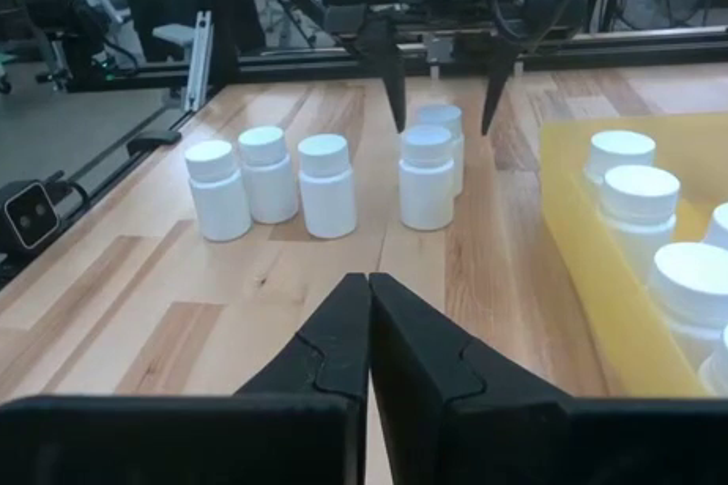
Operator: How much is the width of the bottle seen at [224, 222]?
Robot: ~0.038 metres
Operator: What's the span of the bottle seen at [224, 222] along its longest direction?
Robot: ~0.076 metres
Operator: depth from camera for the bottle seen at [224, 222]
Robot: ~0.392 metres
